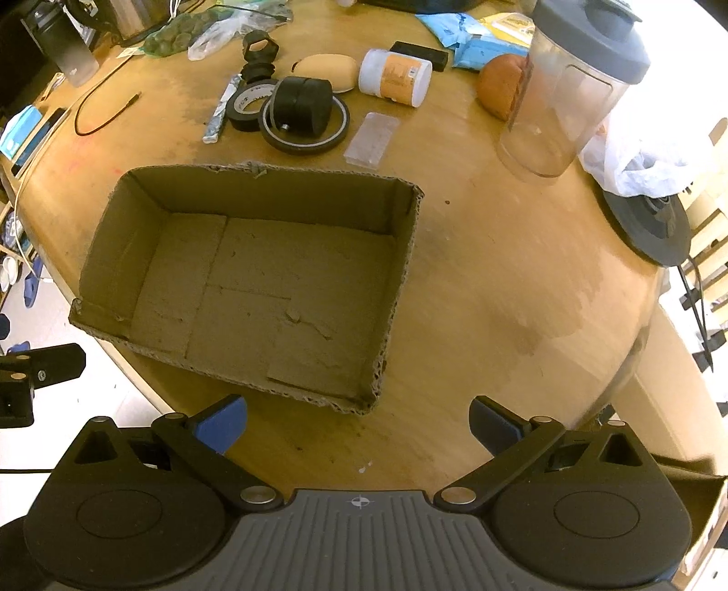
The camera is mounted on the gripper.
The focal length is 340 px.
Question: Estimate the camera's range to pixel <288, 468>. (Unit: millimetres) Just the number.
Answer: 228

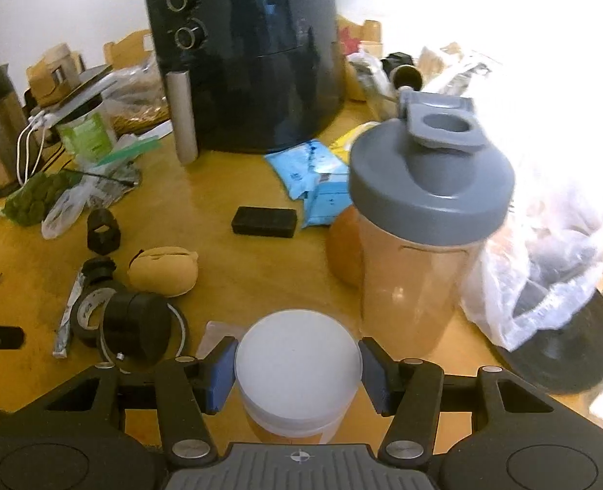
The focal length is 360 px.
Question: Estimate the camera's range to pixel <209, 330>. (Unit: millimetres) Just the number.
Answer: 307

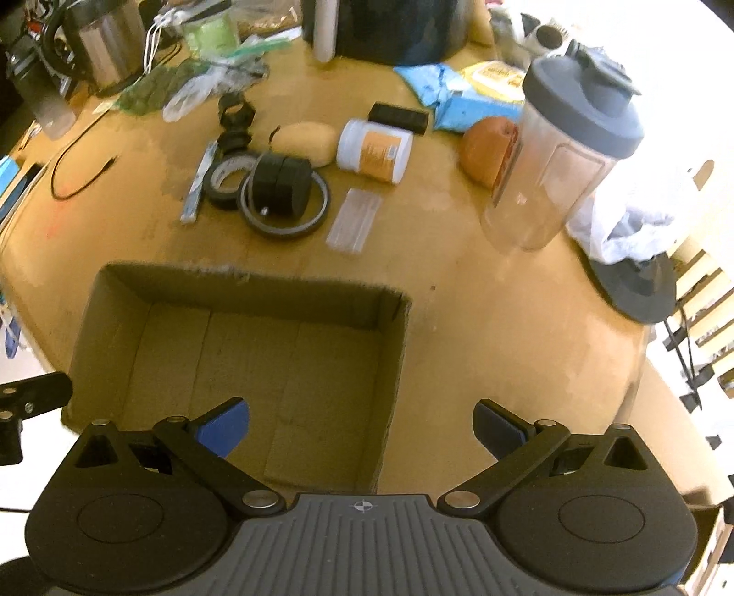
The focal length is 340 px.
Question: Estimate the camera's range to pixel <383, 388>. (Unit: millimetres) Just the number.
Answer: 214

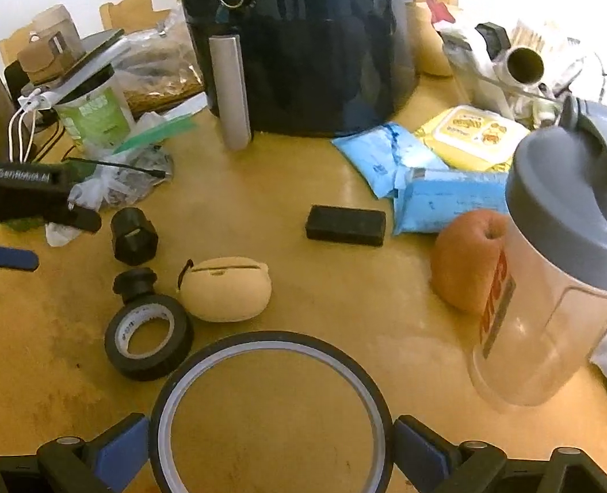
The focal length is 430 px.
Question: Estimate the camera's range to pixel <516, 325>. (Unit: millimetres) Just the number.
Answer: 204

